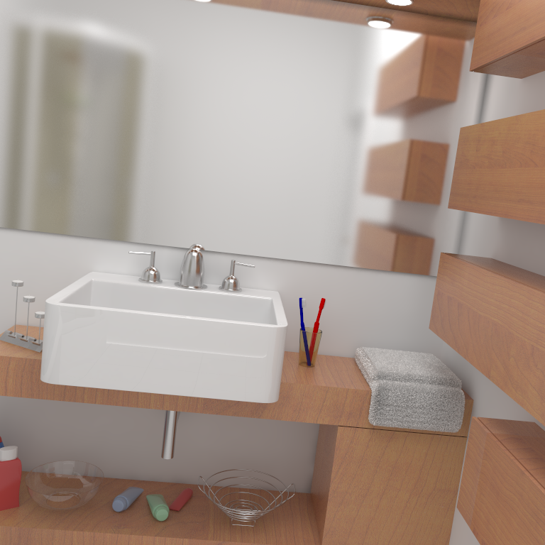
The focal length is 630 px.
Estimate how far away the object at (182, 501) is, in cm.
219.8
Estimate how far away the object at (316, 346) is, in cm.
213.3
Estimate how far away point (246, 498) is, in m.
2.075
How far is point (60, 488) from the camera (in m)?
2.053
